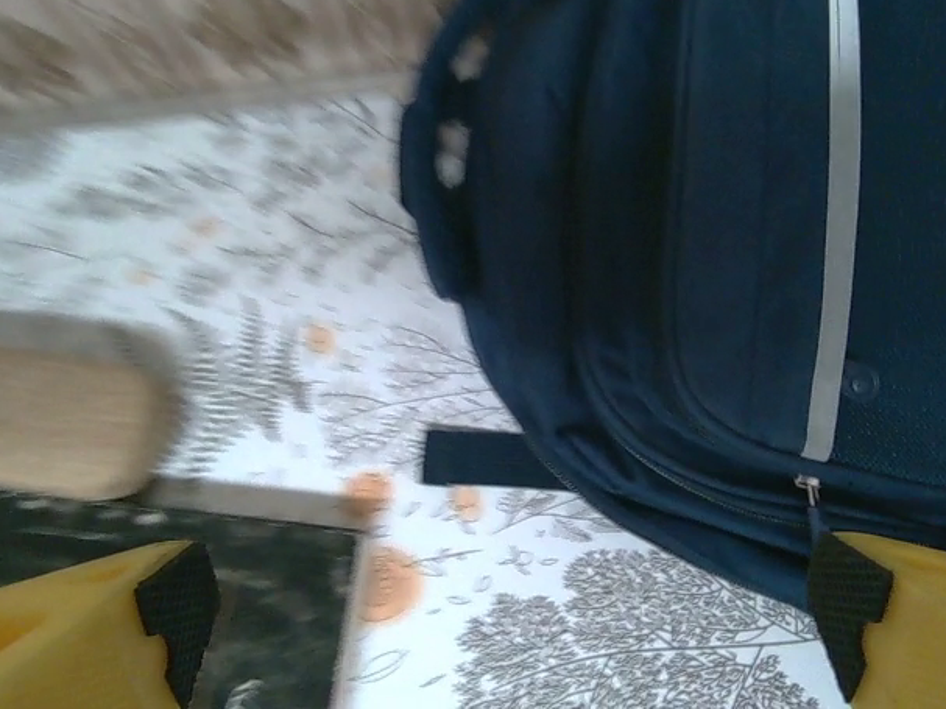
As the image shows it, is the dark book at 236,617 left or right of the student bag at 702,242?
Left
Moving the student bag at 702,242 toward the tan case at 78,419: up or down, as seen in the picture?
Down
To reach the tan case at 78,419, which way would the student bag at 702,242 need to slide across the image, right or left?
Left
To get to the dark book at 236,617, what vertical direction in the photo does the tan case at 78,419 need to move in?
Down
